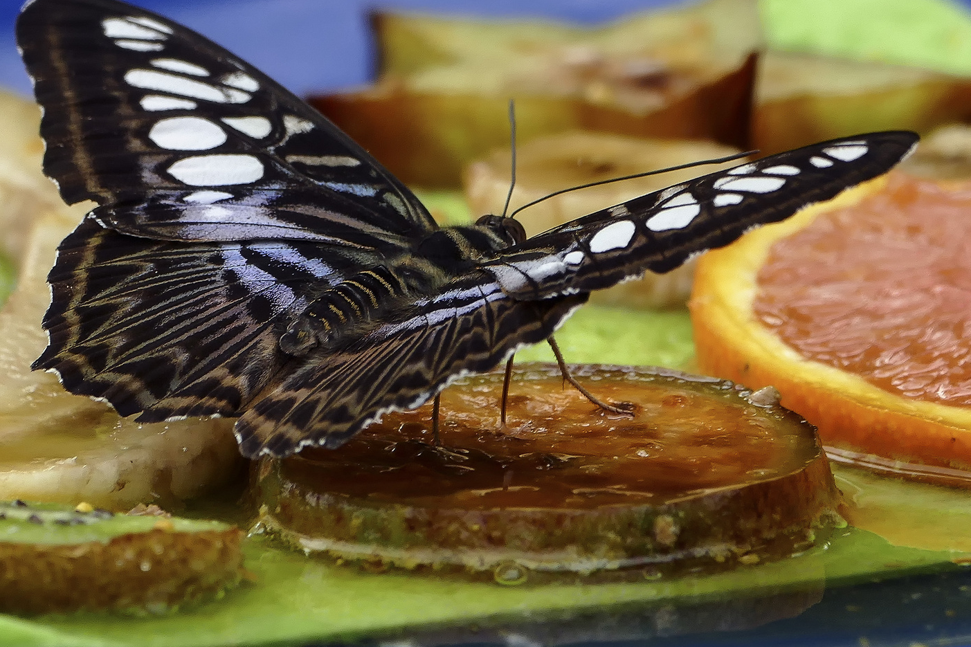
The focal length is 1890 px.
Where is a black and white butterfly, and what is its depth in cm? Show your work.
Pixel: (313, 239)
Endpoints: (64, 199), (891, 165)
Size in pixels = √((891 − 64)² + (199 − 165)²) = 828 px
Actual size ≈ 7.2 cm
Distance from the camera = focal length × actual size / size in pixels = 1890 × 7.2 / 828 = 16.4 cm
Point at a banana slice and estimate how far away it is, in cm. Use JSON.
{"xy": [48, 422], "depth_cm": 16.5}
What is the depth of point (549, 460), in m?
0.154
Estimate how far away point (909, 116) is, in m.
0.244
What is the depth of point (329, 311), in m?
0.156
